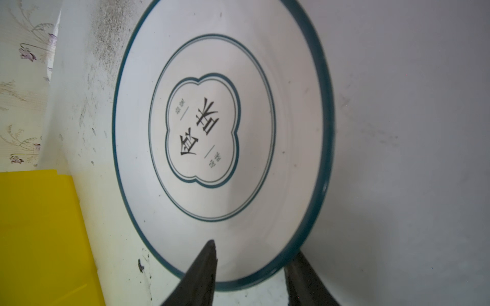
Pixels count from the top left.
[request] Does the TCP fall short of the white plate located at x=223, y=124 after 1 in along its heading? (yes/no)
[reply] yes
[request] Quick one: in the hand's frame, is the white plate up or down from the tool line, and how far?
[reply] 2.0 in up
[request] What's the lateral misalignment of the white plate relative to the jaws?
[reply] 0.6 in left
